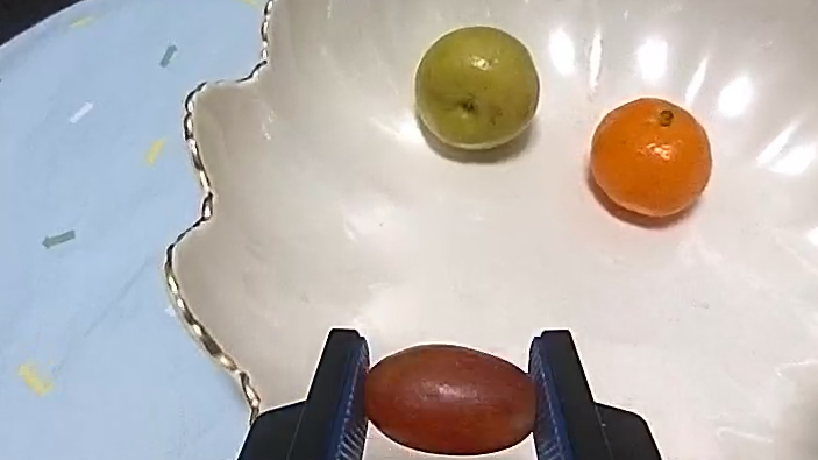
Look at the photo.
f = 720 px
Which object has less sideways clearance from the picture's left border, the big orange round fruit @ (x=653, y=157) or the red oblong fruit @ (x=440, y=398)?
the red oblong fruit
If you number the objects in this photo along a horizontal line so that the big orange round fruit @ (x=653, y=157) gets a smaller number than the red oblong fruit @ (x=440, y=398), do you start counting from the right or left?
right
Sweeping your gaze down the frame from its upper edge, which would you notice first, the red oblong fruit @ (x=440, y=398) or the big orange round fruit @ (x=653, y=157)?
the big orange round fruit
